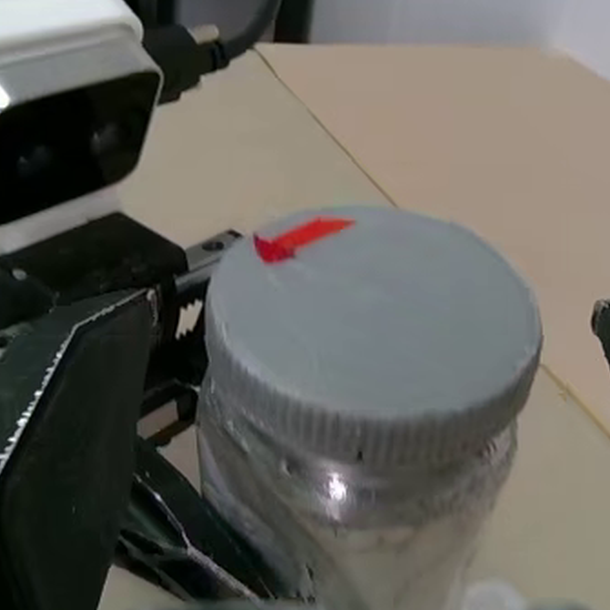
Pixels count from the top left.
The grey lid at (x=383, y=346) to the red strip at (x=279, y=248), how far? Reply in plain English.
About 24 mm, straight-line.
Camera-to-grey lid range? Reply in plain English.
It's roughly 93 mm from the lens.
Let me know the depth of the red strip. Reply in plain English.
The depth is 108 mm.
how wide would u say the grey lid is
Reply in plain English.
That'd be about 46 mm.
